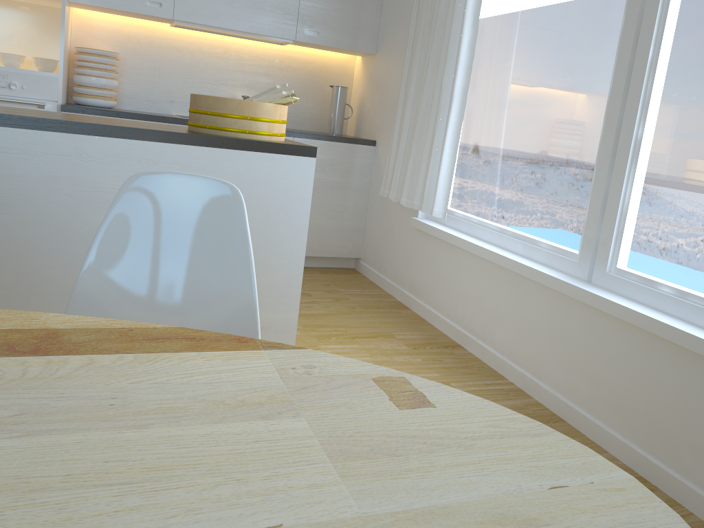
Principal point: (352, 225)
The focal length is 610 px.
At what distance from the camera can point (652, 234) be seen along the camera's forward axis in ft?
7.21

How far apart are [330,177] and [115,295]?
2946mm

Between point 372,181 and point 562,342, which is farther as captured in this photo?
point 372,181

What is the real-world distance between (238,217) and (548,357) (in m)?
1.70

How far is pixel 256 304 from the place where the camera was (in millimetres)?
1309

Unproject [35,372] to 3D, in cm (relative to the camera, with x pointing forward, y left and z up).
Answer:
(70, 37, -17)

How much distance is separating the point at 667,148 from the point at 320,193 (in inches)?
96.0

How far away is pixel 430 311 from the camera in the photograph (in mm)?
3438

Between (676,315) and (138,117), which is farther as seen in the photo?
(138,117)

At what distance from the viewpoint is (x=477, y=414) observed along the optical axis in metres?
0.74

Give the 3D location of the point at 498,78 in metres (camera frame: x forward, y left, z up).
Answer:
(3.12, -0.75, 0.75)

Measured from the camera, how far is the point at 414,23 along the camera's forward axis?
3.70 metres

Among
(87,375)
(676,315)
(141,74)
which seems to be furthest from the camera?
(141,74)

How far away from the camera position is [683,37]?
2121 mm

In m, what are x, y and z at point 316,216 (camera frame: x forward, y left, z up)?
(4.22, 0.25, 0.07)

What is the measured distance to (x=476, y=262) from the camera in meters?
3.06

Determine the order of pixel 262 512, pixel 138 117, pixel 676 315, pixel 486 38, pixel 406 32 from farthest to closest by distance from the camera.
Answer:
pixel 406 32
pixel 138 117
pixel 486 38
pixel 676 315
pixel 262 512

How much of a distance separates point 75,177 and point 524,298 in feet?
6.14

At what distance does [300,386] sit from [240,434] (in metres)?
0.14

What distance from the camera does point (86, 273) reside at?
1297 millimetres

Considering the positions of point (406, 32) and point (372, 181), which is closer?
point (406, 32)

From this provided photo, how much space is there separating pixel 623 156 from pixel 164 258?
1.76 metres

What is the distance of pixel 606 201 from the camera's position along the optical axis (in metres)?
2.39
